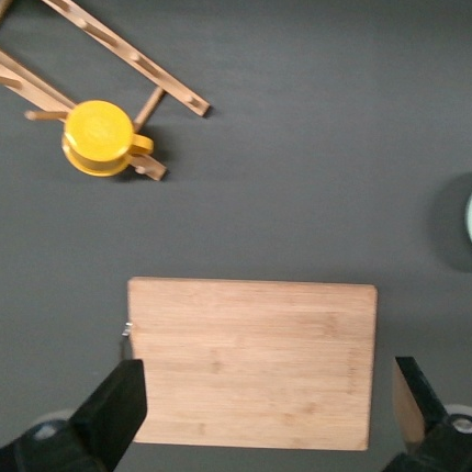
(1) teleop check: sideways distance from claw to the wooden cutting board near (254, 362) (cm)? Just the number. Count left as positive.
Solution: +5.0
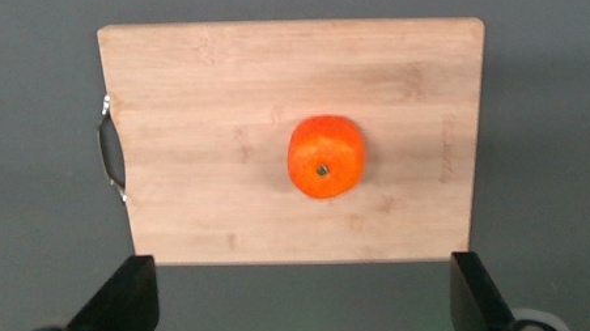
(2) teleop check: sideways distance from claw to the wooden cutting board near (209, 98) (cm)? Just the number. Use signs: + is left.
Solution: +10.4
